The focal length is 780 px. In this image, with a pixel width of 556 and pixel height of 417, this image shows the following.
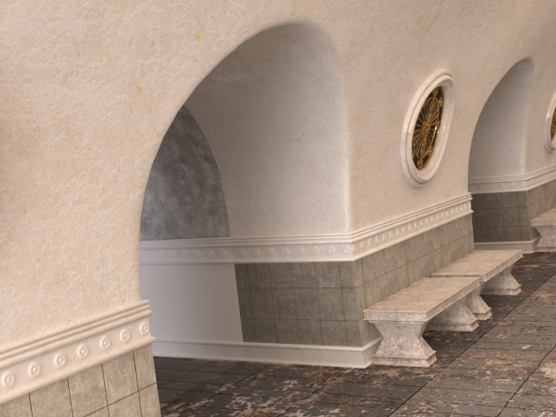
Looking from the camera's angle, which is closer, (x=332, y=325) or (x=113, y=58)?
(x=113, y=58)

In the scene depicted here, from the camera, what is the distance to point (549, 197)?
13.2 metres

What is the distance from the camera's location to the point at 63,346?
4.04m

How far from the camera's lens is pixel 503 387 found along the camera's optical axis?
19.7 ft

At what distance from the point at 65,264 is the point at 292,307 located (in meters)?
3.49

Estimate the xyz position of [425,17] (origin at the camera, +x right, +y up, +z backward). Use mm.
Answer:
(1292, 1672, -6854)

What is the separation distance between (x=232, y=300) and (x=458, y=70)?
3419 mm

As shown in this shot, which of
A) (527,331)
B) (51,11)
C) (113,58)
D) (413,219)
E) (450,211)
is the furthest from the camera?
(450,211)

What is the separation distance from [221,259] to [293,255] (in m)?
0.82

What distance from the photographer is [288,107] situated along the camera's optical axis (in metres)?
6.67

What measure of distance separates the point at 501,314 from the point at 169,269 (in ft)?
11.7

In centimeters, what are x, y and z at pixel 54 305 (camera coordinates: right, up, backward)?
(-114, -50, -402)

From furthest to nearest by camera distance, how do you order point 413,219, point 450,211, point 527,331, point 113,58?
point 450,211 > point 413,219 > point 527,331 > point 113,58

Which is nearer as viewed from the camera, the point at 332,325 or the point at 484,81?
the point at 332,325

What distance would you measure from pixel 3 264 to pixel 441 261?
5.90m

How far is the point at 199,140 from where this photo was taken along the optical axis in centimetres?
739

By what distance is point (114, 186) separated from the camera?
170 inches

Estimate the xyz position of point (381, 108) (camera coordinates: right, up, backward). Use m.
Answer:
(0.93, 0.90, -7.05)

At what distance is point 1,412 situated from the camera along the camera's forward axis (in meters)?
3.72

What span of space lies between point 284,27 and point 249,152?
189 cm

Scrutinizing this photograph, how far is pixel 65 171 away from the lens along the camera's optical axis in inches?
157

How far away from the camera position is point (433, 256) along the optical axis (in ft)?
28.0
